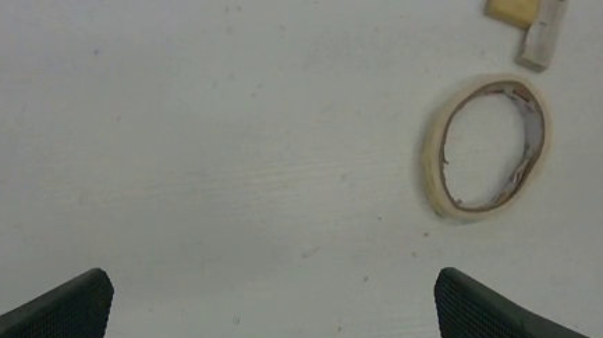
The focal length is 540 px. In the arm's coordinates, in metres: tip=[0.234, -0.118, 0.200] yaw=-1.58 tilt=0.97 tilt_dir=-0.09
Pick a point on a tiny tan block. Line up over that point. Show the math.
Tiny tan block: at (513, 3)
Spot straight below the gripper: (243, 294)
Gap right in the picture: about 0.178 m
Gap up in the picture: about 0.198 m
Picture right, in the arm's axes = (cos(yaw), sin(yaw)) = (cos(-1.58), sin(-1.58)) = (-0.009, -1.000)
Picture up, in the arm's axes = (-sin(yaw), cos(yaw)) = (1.000, -0.009)
Move = gap right * picture right + gap up * picture up = 0.178 * (-0.009, -1.000) + 0.198 * (1.000, -0.009) = (0.196, -0.180) m
Goal = tip + move = (0.234, -0.118) + (0.196, -0.180) = (0.430, -0.298) m
Distance to move = sqrt(0.196^2 + (-0.180)^2) = 0.266 m
Already lined up (within 0.02 m)? 0.266 >= 0.02, so no
